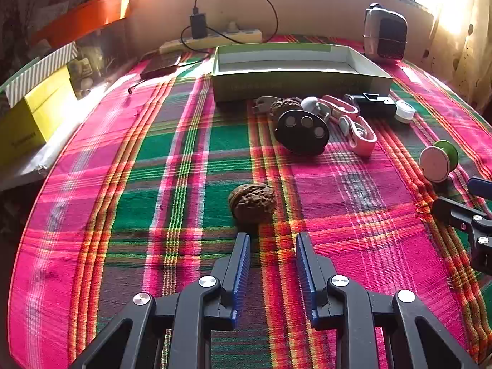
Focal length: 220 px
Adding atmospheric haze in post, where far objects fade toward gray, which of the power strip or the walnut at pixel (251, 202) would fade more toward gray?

The power strip.

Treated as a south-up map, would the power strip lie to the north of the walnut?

No.

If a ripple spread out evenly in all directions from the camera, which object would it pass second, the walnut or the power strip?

The power strip.

